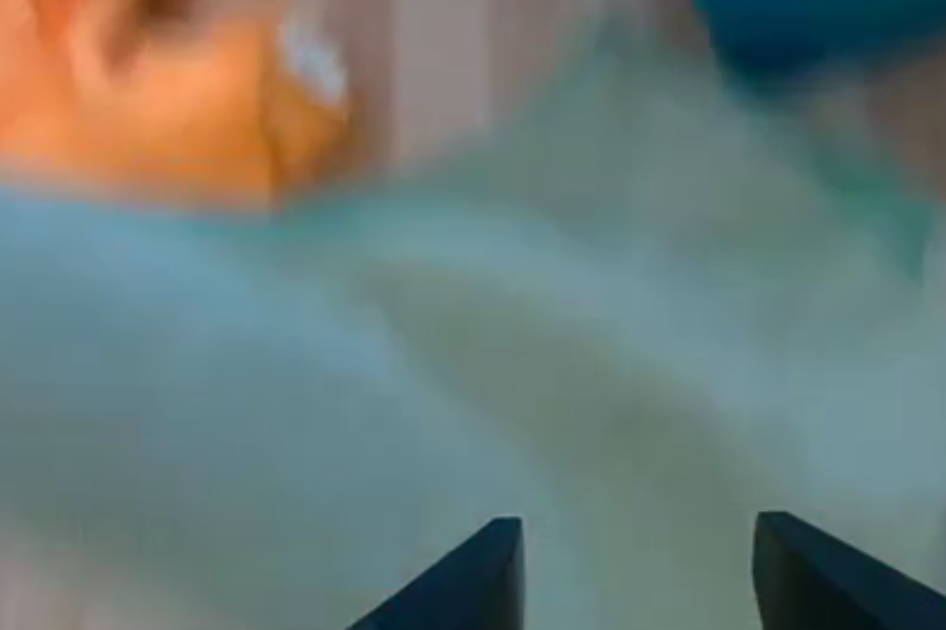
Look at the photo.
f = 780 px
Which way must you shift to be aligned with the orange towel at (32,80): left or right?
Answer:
left
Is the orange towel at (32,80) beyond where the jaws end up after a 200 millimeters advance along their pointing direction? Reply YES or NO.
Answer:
YES
